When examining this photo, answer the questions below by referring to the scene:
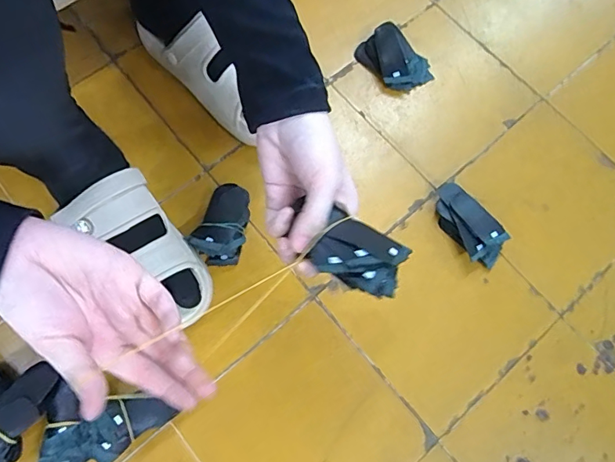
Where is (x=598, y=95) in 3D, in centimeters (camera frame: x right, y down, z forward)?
(44.4, -20.7, 71.3)

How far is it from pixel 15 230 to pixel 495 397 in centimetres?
47.7

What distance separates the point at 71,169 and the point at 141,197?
97 millimetres

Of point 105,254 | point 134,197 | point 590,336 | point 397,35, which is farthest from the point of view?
point 397,35

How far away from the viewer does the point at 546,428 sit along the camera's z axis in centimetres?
49.3

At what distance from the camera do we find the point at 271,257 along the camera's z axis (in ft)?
1.778

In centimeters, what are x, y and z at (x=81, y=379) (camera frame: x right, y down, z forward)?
(-13.0, 8.6, 26.9)

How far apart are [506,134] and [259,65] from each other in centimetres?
38.0

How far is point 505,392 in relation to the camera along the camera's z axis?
1.663ft

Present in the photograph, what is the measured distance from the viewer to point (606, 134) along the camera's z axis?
27.51 inches

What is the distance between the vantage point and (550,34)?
2.087 ft

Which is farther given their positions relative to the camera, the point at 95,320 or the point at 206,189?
the point at 206,189

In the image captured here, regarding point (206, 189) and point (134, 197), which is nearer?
point (134, 197)

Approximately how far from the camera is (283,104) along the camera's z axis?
33.9 centimetres

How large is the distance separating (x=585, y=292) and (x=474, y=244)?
5.54 inches

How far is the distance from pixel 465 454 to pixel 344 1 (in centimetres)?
60.7

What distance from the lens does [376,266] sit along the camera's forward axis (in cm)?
32.9

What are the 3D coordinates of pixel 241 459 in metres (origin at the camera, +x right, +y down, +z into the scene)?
(-0.069, 0.236, 0.482)

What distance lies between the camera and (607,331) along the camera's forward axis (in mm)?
525

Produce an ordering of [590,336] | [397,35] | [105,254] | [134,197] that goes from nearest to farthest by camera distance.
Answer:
[105,254], [134,197], [590,336], [397,35]

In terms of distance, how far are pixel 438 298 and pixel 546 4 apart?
1.465ft

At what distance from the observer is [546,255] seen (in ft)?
1.789

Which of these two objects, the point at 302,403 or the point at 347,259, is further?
the point at 302,403
